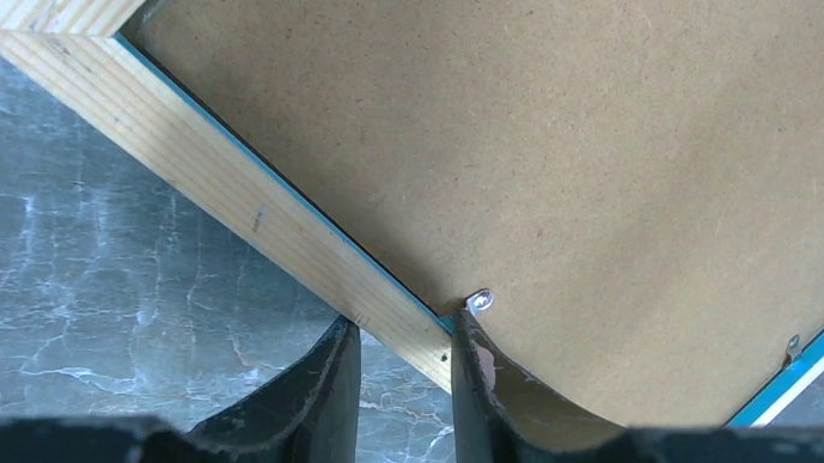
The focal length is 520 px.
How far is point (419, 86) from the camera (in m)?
0.127
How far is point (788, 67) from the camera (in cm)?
17.3
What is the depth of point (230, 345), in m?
0.143
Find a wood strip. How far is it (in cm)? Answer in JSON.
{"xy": [84, 67], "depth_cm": 9.6}
